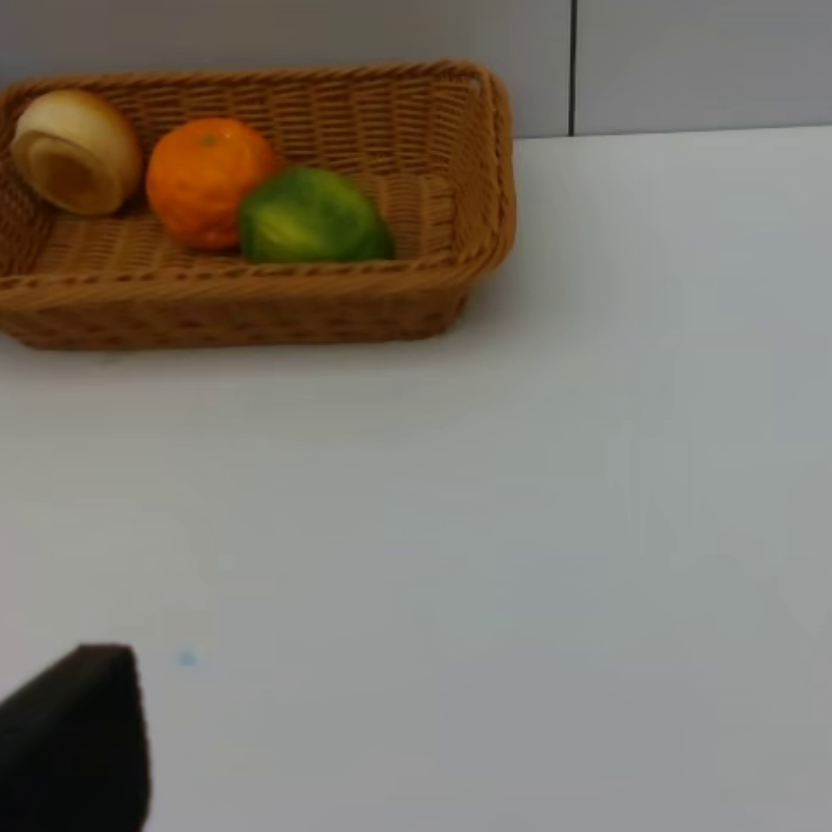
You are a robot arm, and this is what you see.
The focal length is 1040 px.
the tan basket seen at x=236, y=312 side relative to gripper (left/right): left
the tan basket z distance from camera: 51.0 cm
